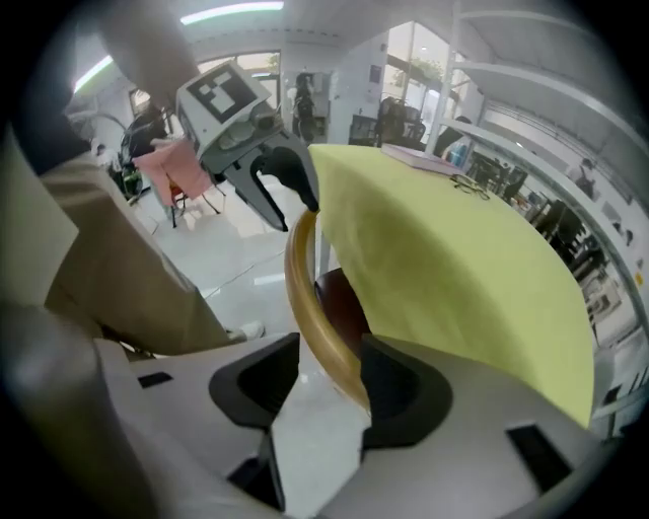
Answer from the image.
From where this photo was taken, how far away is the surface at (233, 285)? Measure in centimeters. 92.5 cm.
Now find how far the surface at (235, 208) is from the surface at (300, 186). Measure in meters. 1.787 m.
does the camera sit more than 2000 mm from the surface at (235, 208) No.
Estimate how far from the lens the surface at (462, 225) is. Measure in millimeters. 156 mm.
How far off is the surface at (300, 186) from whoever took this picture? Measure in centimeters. 19.6 cm.
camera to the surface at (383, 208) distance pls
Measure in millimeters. 195 mm.
